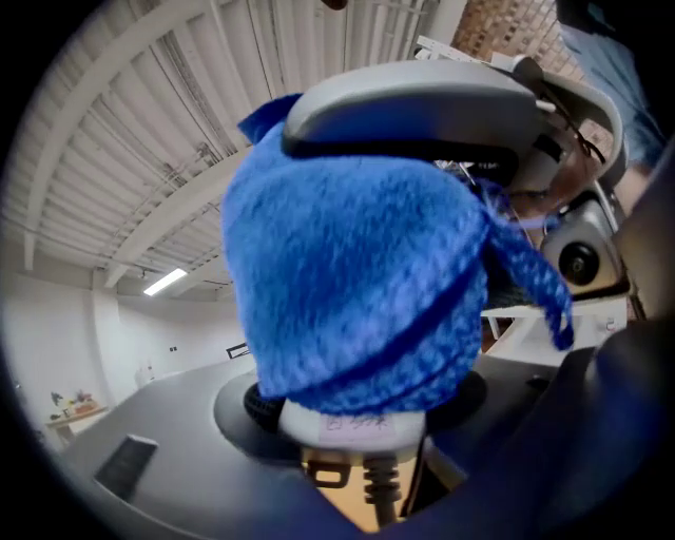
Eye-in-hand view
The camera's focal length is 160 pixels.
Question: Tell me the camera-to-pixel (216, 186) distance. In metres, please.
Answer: 1.29 metres

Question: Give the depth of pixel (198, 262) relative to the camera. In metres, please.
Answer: 2.66 metres

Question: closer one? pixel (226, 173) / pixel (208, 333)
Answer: Pixel (226, 173)

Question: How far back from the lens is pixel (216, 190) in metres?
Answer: 1.34 metres

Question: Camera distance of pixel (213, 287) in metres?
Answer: 3.78 metres

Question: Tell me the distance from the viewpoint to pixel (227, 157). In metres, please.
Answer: 1.31 metres

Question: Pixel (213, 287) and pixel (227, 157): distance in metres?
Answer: 3.97 metres

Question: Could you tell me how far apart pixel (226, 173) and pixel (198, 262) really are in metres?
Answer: 2.51 metres

